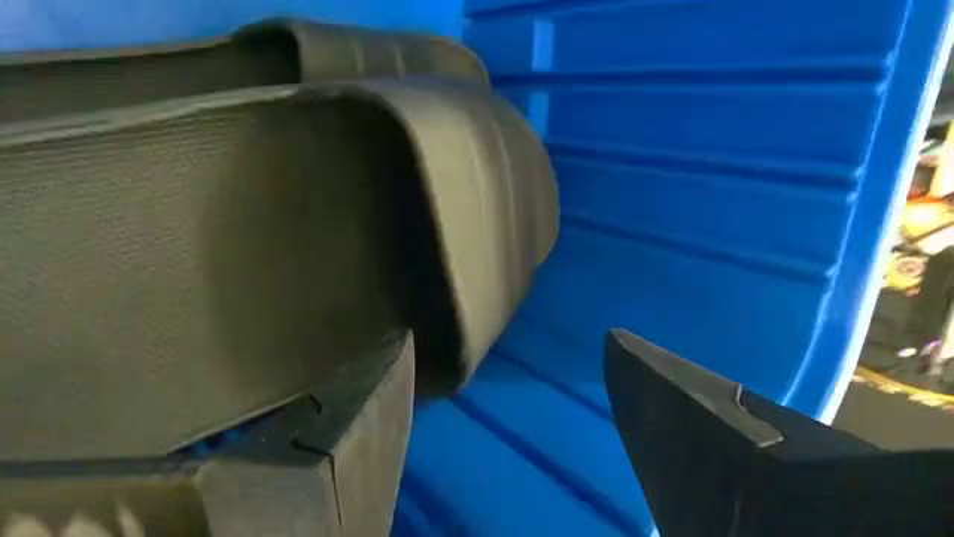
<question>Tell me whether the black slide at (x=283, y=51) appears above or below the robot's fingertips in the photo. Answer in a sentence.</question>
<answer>The black slide at (x=283, y=51) appears above the robot's fingertips in the photo.</answer>
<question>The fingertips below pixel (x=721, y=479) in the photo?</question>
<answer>No.</answer>
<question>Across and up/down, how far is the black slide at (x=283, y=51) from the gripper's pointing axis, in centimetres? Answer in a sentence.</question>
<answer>To line the gripper up with the black slide at (x=283, y=51) in its own frame, it should move 7.4cm left and 6.6cm up.</answer>
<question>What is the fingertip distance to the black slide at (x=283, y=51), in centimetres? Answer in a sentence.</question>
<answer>Distance from the claw tips to the black slide at (x=283, y=51) is estimated at 12.8cm.</answer>
